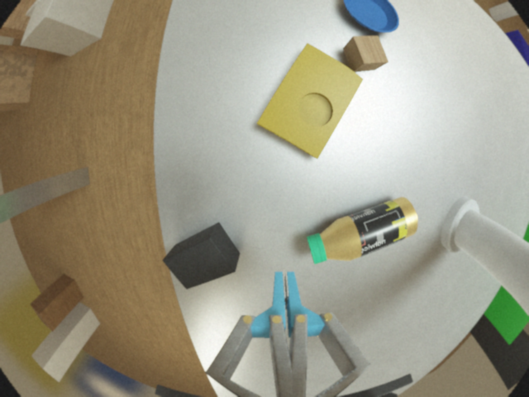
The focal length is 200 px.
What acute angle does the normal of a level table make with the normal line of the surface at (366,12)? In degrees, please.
0
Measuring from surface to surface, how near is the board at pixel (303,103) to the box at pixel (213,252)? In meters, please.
0.11
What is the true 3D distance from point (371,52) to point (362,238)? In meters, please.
0.18
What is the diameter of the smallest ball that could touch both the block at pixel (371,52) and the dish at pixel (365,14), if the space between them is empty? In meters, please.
0.02
